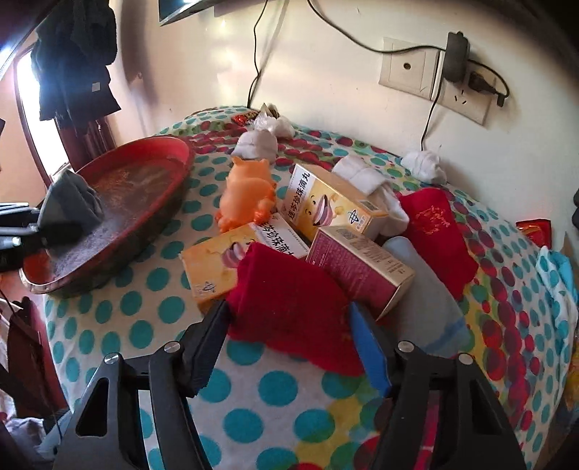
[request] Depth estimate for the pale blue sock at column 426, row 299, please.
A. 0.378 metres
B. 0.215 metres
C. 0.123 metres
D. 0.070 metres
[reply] C
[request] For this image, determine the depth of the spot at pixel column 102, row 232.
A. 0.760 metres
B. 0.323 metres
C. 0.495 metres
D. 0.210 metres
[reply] D
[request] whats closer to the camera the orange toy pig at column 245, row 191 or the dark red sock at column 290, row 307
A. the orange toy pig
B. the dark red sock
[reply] B
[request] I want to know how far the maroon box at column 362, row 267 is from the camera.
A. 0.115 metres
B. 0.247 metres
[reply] A
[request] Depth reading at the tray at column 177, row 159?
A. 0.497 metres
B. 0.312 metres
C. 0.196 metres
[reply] B
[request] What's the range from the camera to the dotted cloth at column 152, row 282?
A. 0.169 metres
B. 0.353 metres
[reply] A
